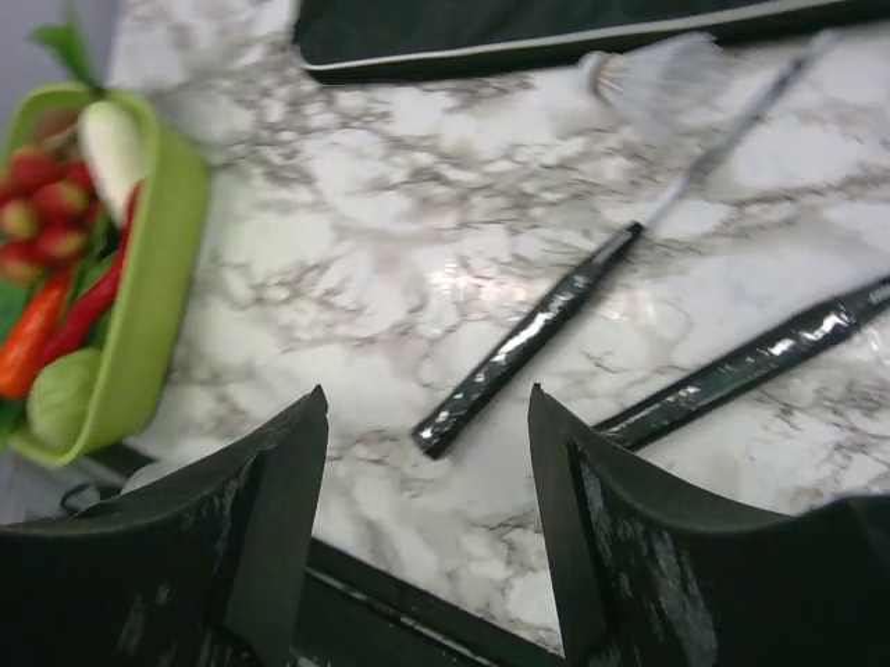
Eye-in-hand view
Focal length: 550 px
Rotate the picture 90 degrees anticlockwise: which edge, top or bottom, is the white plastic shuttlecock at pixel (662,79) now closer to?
top
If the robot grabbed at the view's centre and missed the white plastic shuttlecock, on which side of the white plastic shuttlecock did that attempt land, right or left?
left
